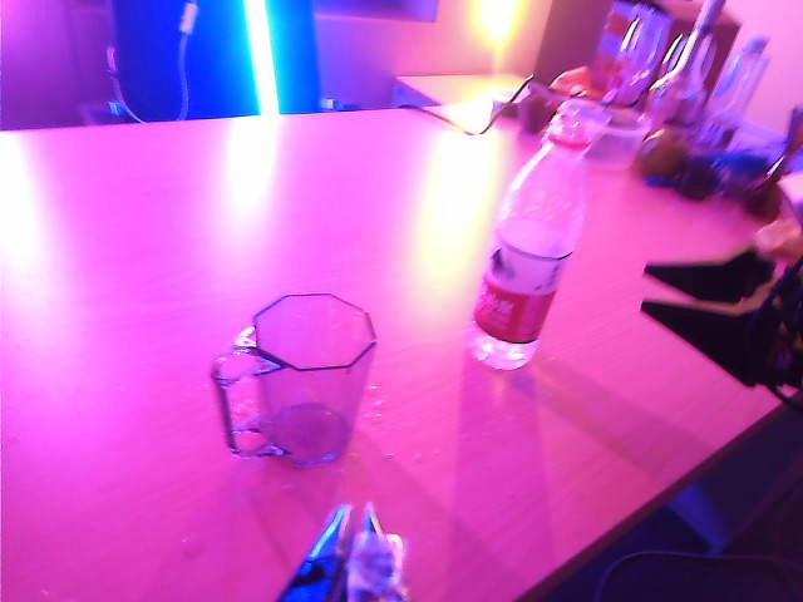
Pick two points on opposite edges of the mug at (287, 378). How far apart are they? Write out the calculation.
Actual size ≈ 11.9 cm
Opposite edges: (267, 455), (311, 294)
Apparent size = sqrt((311 - 267)^2 + (455 - 294)^2) = 167 px
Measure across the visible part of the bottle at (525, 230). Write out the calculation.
Actual size ≈ 6.5 cm
Opposite edges: (497, 222), (574, 245)
Apparent size = sqrt((574 - 497)^2 + (245 - 222)^2) = 80 px
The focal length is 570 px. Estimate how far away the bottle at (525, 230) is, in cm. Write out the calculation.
Depth = focal length * actual size / apparent size = 570 * 6.5 / 80 = 46.3 cm
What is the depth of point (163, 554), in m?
0.345
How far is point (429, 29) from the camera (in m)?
1.779
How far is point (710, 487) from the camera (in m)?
1.280
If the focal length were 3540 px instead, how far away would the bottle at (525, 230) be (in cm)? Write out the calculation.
Depth = focal length * actual size / apparent size = 3540 * 6.5 / 80 = 287.6 cm
